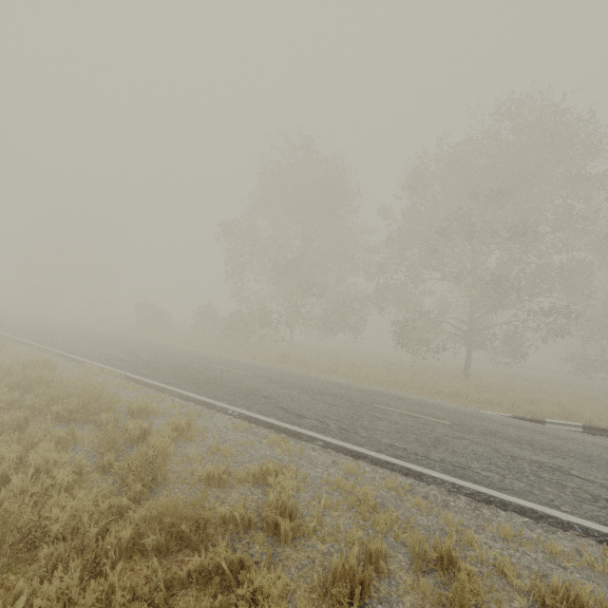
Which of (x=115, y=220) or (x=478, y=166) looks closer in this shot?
(x=478, y=166)

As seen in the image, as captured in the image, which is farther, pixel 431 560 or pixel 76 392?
pixel 76 392

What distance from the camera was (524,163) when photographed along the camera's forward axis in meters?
18.8

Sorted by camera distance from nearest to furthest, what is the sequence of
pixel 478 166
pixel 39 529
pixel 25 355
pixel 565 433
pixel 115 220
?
pixel 39 529, pixel 565 433, pixel 25 355, pixel 478 166, pixel 115 220

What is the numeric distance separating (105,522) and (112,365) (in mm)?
9408

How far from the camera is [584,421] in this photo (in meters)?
12.5

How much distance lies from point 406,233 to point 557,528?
20643 mm

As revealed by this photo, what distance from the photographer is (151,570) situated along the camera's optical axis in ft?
9.99

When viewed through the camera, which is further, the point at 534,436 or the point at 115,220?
the point at 115,220

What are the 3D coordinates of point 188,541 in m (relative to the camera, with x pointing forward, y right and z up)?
(3.44, -1.30, -2.68)

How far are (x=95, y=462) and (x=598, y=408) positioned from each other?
2034 cm

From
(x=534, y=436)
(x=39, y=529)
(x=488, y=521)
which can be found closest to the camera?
(x=39, y=529)

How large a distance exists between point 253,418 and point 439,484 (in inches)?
170

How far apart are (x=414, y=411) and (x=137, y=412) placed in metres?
7.93

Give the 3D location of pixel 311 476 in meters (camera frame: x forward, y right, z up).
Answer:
(5.35, 0.13, -3.03)

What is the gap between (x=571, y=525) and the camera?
4617 millimetres

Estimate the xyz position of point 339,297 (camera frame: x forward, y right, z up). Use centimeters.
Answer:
(3020, 354, 61)

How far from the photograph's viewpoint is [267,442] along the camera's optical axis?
6414mm

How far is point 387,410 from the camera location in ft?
30.8

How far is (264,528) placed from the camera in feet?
12.7

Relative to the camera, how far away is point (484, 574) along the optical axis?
357cm

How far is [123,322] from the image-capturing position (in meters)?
33.8

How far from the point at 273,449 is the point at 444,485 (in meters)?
3.25
